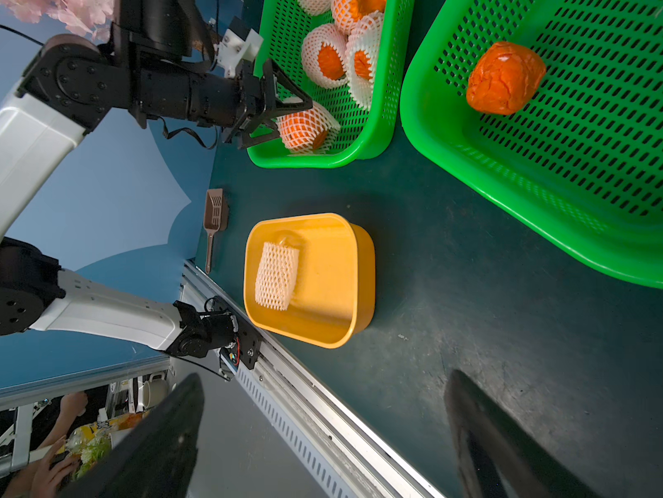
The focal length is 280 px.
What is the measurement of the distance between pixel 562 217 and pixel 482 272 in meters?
0.121

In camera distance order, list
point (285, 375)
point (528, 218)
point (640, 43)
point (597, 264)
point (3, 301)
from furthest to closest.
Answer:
point (285, 375) > point (3, 301) > point (640, 43) > point (528, 218) > point (597, 264)

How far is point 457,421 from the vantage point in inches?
3.23

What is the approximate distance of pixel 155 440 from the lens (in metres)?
0.072

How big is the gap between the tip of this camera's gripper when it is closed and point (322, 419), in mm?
411

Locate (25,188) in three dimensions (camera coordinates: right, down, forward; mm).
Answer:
(-319, -58, 271)

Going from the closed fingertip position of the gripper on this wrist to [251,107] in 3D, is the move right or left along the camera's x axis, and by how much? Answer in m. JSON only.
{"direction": "left", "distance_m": 0.095}

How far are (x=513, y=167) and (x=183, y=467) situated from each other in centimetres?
34.1

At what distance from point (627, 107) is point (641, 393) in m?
0.219

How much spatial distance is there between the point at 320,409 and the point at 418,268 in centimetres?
26.6

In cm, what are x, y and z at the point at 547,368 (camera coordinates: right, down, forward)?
(20.2, 10.4, 27.8)

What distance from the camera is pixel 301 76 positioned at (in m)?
0.488

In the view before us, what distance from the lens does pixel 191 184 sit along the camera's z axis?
30.14 inches

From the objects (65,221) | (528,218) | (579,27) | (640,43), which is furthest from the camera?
(65,221)

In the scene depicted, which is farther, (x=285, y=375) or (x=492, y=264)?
(x=285, y=375)

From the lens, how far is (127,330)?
0.435 m

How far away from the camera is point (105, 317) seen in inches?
15.83

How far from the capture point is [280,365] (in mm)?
525

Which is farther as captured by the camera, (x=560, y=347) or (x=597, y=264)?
(x=560, y=347)

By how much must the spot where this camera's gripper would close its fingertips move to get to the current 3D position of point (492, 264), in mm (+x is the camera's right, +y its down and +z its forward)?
(176, -31, 213)

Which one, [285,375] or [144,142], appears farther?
[144,142]

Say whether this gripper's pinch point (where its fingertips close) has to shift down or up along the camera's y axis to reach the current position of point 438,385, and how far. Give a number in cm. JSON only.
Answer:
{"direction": "down", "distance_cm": 10.2}

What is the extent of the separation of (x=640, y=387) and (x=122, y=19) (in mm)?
544

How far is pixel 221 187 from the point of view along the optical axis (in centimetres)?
72.0

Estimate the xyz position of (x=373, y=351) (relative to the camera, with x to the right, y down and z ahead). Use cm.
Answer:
(5.8, 13.1, 39.8)

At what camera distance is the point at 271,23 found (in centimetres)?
44.3

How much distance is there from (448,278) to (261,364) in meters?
0.401
